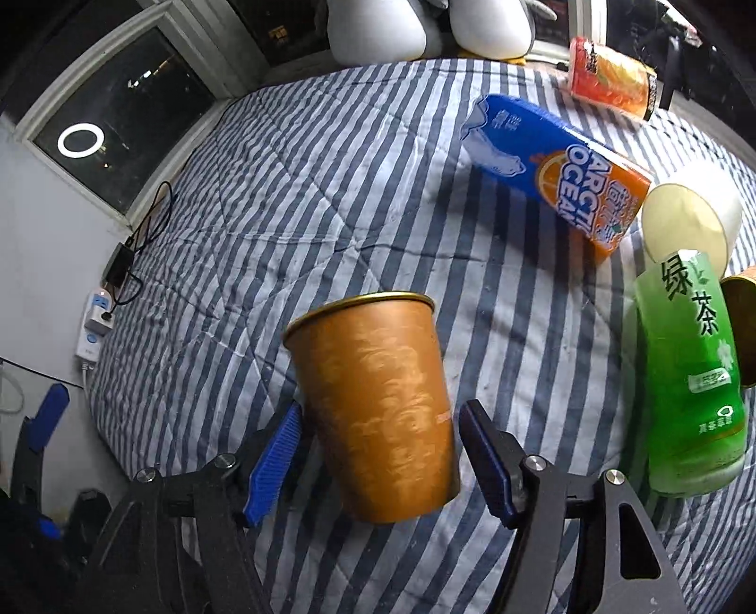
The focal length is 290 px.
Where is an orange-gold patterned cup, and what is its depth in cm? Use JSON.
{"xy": [366, 354], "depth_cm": 10.4}
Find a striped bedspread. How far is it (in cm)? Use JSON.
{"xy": [334, 186], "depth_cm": 23.2}
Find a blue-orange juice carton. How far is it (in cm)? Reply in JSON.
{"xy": [594, 188], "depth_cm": 11.4}
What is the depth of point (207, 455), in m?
0.185
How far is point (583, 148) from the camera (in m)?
0.111
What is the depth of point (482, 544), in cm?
11.9
